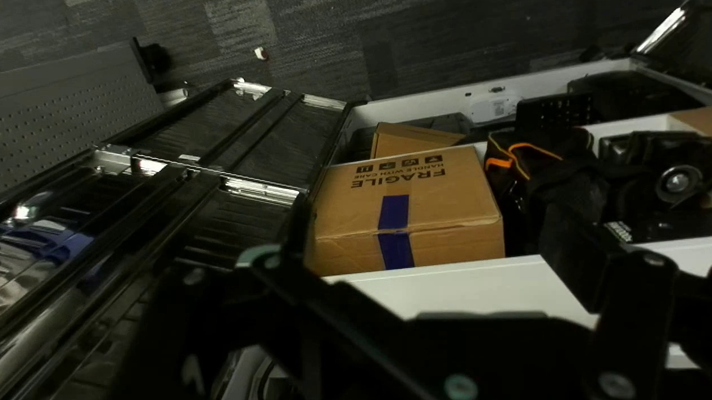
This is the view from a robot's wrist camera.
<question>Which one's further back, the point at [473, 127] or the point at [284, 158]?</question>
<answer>the point at [473, 127]</answer>
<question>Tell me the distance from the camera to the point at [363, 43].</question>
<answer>5ft</answer>
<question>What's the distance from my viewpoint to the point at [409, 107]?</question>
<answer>4ft</answer>
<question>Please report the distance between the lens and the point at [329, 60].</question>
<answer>5ft</answer>
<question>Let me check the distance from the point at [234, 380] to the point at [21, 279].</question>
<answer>1ft</answer>
